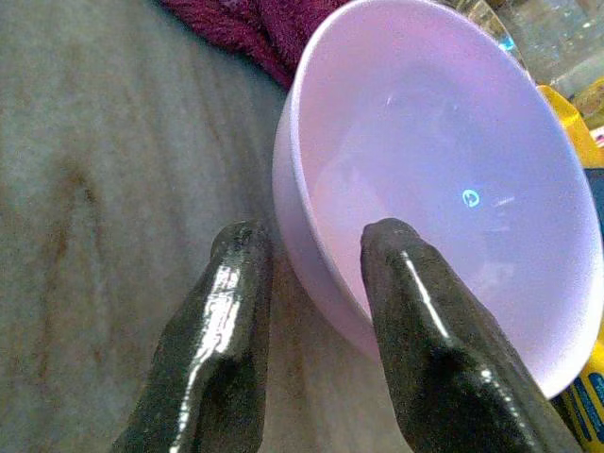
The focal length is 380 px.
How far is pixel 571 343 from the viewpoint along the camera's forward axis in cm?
14.5

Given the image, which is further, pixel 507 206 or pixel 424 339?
pixel 507 206

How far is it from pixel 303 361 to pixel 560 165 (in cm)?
15.2

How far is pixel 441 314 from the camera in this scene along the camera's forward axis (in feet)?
0.203

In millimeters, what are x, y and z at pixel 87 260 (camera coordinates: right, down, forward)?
(-60, 11, 106)

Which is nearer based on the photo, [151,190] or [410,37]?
[151,190]

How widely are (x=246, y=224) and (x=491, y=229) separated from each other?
0.143 m

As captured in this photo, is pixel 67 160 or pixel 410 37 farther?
pixel 410 37

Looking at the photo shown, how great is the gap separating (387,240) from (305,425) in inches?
3.02

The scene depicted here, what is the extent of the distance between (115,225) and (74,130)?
0.033 m

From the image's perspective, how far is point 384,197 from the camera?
0.607 feet

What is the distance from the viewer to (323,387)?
13.2cm

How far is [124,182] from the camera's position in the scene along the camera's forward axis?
0.120m

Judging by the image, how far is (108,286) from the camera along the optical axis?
0.351 ft

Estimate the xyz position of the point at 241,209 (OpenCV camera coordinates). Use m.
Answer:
(-0.022, -0.004, 0.140)

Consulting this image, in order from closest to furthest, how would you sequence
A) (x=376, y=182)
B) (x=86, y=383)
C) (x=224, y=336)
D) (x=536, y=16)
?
(x=224, y=336) → (x=86, y=383) → (x=376, y=182) → (x=536, y=16)

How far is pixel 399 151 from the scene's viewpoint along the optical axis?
18.9cm

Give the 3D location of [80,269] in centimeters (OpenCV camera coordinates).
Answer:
(-6.1, 1.3, 10.5)

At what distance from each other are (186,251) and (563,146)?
17.7cm

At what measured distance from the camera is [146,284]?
0.113m

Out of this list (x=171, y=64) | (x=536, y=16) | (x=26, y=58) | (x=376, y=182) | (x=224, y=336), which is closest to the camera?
(x=224, y=336)

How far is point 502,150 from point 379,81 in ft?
0.240

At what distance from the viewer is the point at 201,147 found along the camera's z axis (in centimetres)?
14.1
